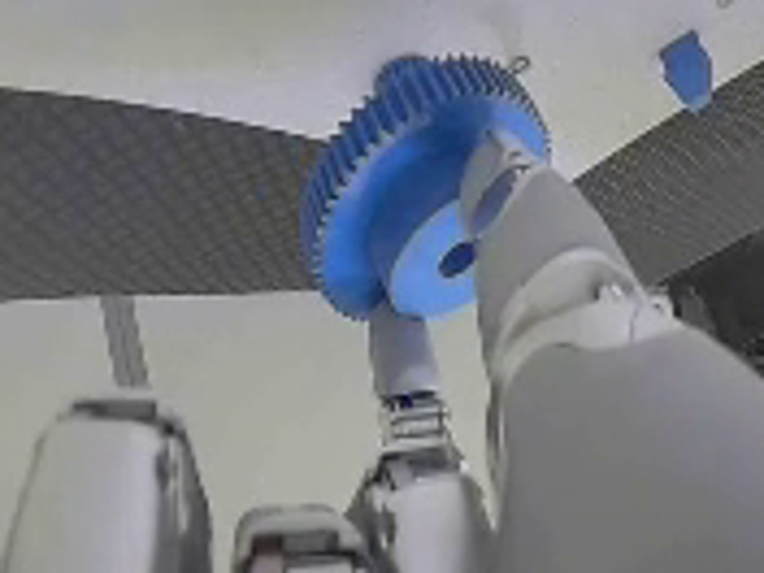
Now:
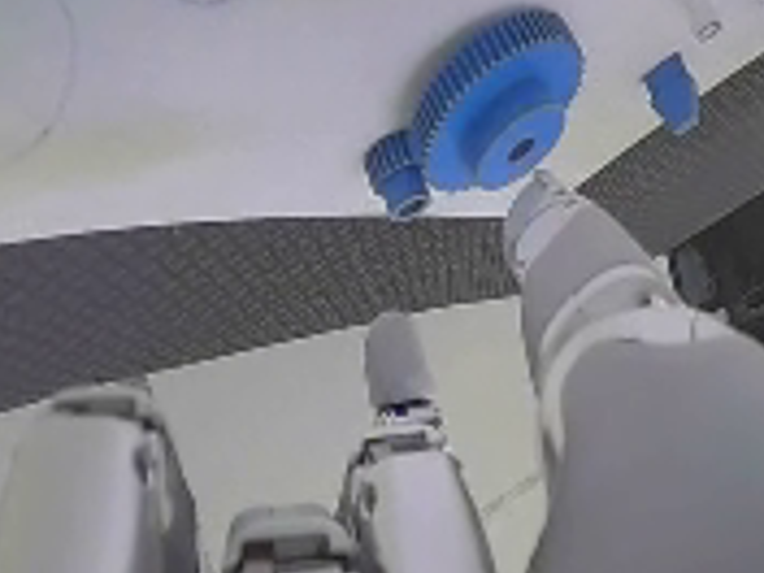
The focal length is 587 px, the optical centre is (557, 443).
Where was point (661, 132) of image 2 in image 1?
[677, 120]
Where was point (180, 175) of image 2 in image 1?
[190, 52]
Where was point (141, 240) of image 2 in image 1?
[143, 124]
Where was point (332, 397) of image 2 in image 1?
[325, 390]
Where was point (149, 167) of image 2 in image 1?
[161, 33]
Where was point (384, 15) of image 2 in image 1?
out of view
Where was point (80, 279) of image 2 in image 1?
[78, 156]
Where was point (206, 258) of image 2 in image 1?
[207, 165]
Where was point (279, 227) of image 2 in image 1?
[284, 147]
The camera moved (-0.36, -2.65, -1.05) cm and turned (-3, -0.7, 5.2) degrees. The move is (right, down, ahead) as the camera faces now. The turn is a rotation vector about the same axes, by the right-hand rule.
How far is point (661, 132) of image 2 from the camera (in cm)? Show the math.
Match in image 1: (677, 120)
Lens distortion: too large to triangulate
Estimated depth ≈ 33.3 cm
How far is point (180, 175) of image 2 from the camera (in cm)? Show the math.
Match in image 1: (190, 52)
Lens distortion: too large to triangulate
Estimated depth ≈ 14.7 cm
